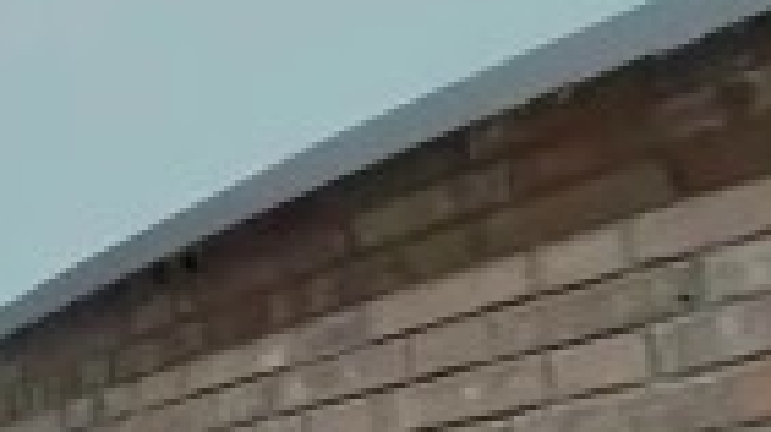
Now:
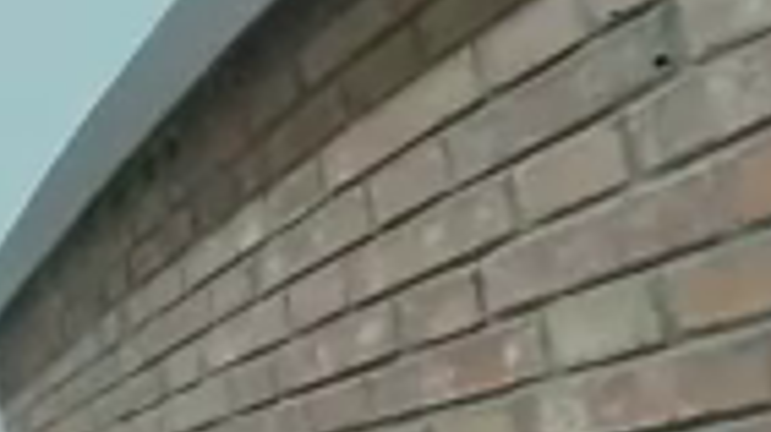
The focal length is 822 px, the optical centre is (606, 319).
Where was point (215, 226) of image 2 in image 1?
[232, 345]
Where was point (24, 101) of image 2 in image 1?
[52, 192]
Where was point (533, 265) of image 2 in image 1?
[560, 429]
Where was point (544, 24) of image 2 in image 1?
[592, 252]
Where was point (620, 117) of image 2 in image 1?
[648, 332]
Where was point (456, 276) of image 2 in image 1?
[487, 428]
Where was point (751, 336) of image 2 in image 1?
out of view
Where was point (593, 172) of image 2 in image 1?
[621, 368]
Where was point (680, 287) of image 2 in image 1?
out of view
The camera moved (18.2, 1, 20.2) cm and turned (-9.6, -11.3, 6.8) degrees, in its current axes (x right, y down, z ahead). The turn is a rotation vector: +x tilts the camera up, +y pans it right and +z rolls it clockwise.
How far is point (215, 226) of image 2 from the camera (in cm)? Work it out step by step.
Match in image 1: (232, 345)
Lens distortion: too large to triangulate
Estimated depth ~ 94.7 cm
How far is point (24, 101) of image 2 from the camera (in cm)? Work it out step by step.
Match in image 1: (52, 192)
Lens distortion: too large to triangulate
Estimated depth ~ 99.4 cm
